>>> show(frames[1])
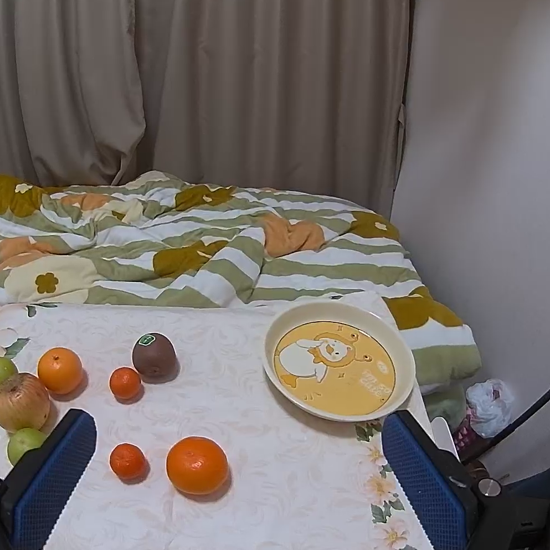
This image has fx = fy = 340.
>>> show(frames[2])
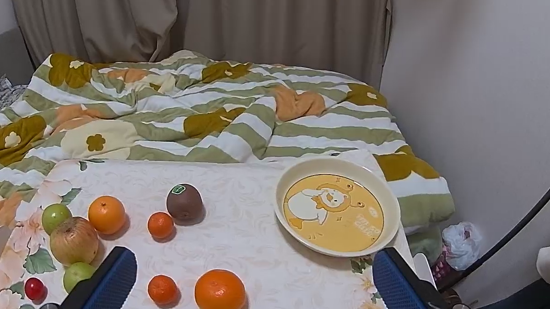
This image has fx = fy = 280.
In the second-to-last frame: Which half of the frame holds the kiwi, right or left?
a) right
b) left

b)

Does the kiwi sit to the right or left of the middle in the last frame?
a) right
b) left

b)

